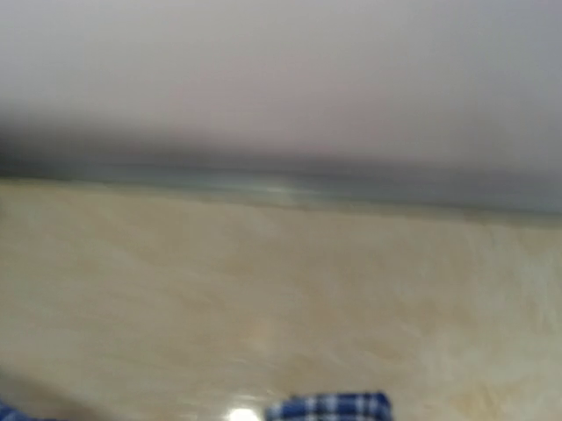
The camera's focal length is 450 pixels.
[INFO] estimated depth of point column 270, row 354: 36 cm.
[INFO] Distance (point column 183, row 274, point column 549, row 85): 35 cm.
[INFO] point column 270, row 354 ↔ point column 405, row 283 distance: 13 cm.
[INFO] point column 61, row 301 depth from viewpoint: 42 cm.
[INFO] Euclidean distance point column 61, row 301 to point column 295, row 138: 28 cm.
[INFO] camera-to-point column 549, row 85 distance: 29 cm.
